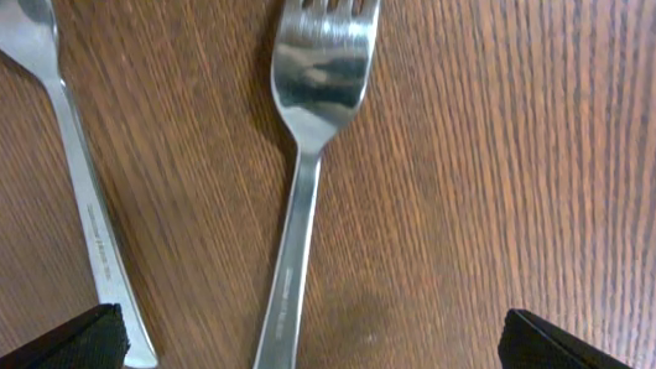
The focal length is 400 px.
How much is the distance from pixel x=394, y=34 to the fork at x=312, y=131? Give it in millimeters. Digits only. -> 38
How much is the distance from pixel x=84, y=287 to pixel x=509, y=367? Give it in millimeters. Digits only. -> 154
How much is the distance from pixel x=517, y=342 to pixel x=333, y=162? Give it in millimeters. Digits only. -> 72
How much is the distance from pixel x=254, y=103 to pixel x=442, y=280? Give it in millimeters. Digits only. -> 89
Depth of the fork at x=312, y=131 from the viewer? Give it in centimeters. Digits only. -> 12.4
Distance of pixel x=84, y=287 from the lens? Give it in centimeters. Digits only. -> 15.8
